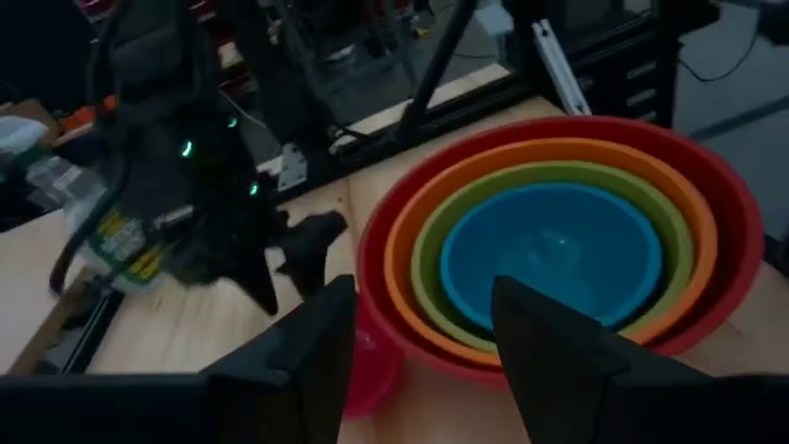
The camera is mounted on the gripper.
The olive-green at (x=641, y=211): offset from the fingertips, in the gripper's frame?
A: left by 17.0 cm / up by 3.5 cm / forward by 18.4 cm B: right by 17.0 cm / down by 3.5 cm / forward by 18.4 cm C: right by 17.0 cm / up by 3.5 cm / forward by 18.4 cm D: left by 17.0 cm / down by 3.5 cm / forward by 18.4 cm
B
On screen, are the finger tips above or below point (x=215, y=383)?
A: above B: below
A
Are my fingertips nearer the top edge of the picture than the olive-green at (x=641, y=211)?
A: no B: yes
A
